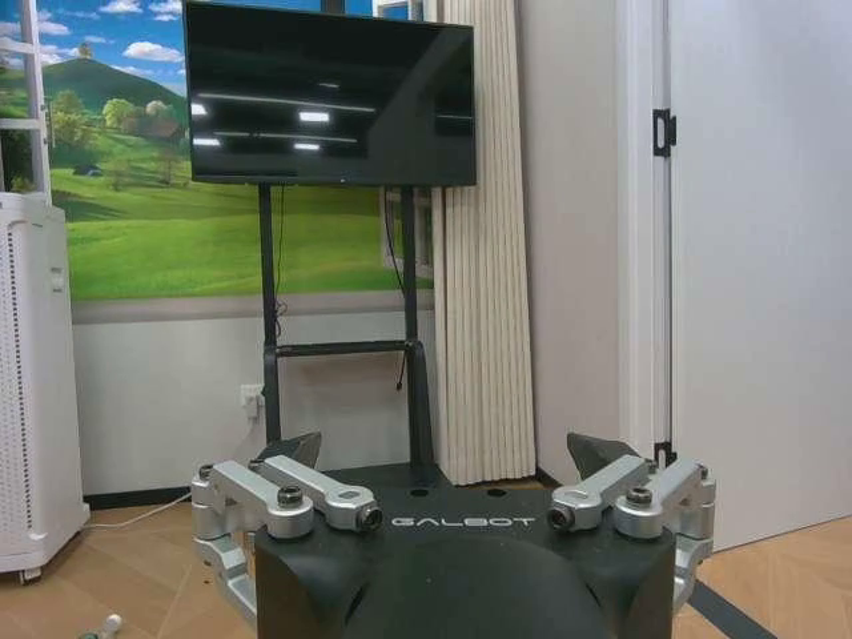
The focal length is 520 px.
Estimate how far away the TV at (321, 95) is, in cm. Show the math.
Actual size ≈ 94.5 cm
Opposite edges: (188, 92), (474, 100)
Size in the image = √((474 − 188)² + (100 − 92)²) = 286 px
Distance = focal length × actual size / size in the image = 520 × 94.5 / 286 = 171.8 cm
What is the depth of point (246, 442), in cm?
197.5
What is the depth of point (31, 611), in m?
1.292
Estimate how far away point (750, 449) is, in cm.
151.1
